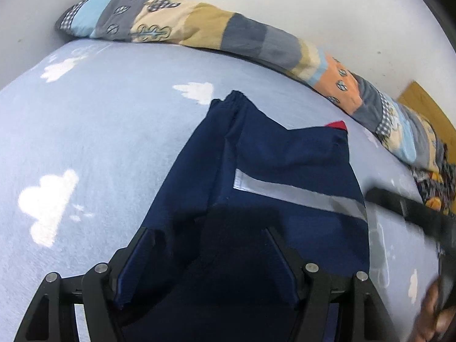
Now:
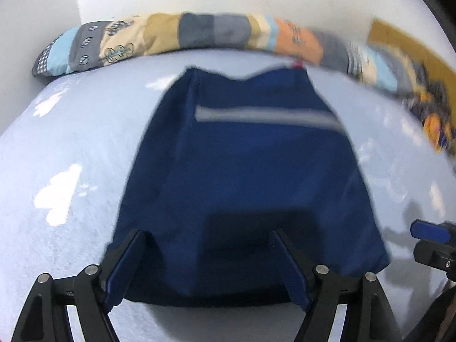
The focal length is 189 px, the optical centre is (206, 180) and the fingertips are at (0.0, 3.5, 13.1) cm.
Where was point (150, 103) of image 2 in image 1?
[174, 115]
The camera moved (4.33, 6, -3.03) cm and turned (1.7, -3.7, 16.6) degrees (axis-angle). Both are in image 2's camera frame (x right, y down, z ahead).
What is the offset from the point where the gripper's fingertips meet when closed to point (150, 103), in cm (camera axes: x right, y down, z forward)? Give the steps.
In image 1: (174, 115)
Lens distortion: too large to triangulate
Estimated depth ≈ 29.4 cm
Right of the camera ≈ -9.5 cm
Down from the camera ≈ -13.1 cm
From the fingertips = (right, down, depth) - fingertips = (-9.5, -13.1, 29.4) - (0.0, 3.5, 13.1) = (-9.5, -16.6, 16.3) cm
Between the fingers? no
